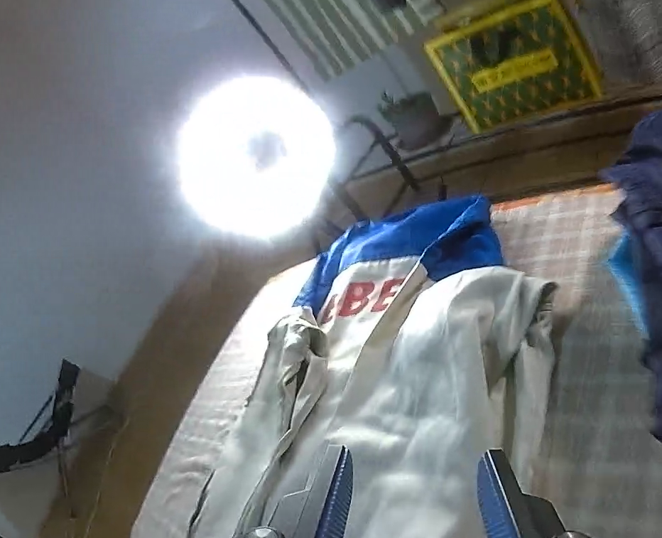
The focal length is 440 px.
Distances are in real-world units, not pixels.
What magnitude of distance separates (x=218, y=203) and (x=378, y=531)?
2.432 feet

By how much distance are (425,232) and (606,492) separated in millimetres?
417

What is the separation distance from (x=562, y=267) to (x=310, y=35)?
0.99m

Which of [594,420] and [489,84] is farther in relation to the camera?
[489,84]

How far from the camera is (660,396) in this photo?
184 mm

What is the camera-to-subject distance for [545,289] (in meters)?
0.35

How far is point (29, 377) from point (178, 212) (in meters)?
1.44

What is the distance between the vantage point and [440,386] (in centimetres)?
35.0

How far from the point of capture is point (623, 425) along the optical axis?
238 mm

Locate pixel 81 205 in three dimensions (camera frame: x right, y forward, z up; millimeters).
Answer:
(-1568, 2412, 452)

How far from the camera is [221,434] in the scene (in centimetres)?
60.0

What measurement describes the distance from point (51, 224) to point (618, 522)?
2.85 meters

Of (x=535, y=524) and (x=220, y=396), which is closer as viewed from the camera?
(x=535, y=524)

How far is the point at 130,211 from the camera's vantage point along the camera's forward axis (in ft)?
8.69

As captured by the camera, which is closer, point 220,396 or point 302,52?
point 220,396

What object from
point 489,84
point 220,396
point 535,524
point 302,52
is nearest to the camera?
point 535,524

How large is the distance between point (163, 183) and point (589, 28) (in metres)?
2.66

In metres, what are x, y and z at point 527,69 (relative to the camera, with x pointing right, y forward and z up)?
(0.410, 0.839, 0.465)

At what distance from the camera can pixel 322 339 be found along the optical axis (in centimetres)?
55.1

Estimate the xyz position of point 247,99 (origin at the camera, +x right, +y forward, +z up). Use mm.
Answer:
(-173, 818, 339)

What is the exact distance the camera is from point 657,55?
0.56 metres

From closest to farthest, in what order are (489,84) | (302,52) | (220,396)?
(220,396) < (489,84) < (302,52)

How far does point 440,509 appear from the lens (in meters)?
0.27
